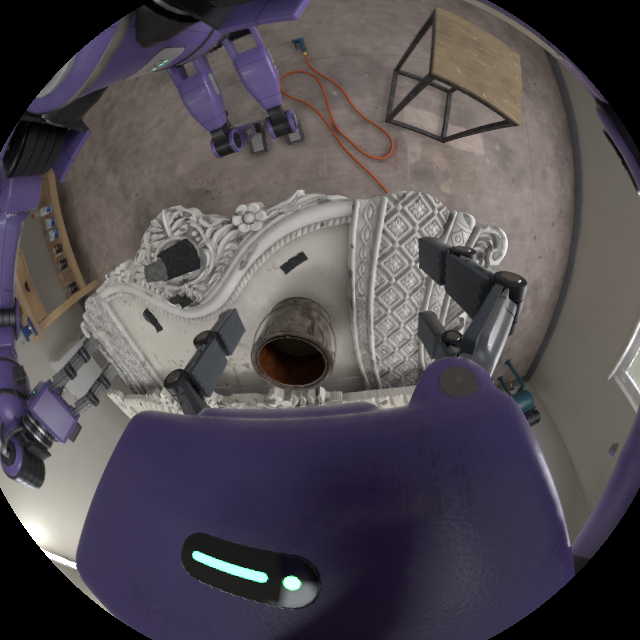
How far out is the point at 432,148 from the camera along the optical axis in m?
0.83

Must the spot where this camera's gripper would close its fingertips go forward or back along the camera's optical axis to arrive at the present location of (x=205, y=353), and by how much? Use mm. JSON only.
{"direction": "back", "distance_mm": 37}

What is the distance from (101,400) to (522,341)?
4708 mm

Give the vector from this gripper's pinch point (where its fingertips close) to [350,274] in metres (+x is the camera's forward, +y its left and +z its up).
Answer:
(0.383, -0.071, 0.103)

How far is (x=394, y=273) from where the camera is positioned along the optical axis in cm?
51.7

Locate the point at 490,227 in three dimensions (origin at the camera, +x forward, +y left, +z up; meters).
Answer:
(0.419, -0.455, 0.247)

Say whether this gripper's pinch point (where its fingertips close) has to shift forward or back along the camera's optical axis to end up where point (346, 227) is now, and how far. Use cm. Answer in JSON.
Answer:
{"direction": "forward", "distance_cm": 34.0}

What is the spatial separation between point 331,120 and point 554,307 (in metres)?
2.58

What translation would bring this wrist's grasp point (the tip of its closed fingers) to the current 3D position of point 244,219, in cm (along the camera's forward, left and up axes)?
(30.9, 18.2, 22.7)

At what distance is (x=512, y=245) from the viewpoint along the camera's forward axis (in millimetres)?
1077

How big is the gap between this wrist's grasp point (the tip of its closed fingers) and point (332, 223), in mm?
391

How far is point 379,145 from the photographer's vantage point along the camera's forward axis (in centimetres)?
86.9

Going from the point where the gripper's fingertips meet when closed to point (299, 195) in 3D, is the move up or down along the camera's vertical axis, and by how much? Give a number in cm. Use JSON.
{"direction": "up", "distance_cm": 26.7}

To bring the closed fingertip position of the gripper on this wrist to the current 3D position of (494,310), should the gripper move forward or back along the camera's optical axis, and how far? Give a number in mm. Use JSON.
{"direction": "back", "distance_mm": 100}

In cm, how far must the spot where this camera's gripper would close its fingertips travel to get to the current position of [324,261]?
41.4

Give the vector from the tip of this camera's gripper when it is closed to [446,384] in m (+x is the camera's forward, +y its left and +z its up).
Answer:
(-0.114, -0.018, -0.021)

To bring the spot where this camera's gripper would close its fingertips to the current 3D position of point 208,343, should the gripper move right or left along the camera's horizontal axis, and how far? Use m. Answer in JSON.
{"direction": "left", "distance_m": 0.070}

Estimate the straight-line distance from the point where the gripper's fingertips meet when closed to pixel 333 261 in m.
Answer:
0.41

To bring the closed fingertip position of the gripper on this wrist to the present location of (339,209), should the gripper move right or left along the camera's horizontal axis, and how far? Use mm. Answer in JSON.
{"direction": "right", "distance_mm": 40}

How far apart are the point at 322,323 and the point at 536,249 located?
1.88 metres
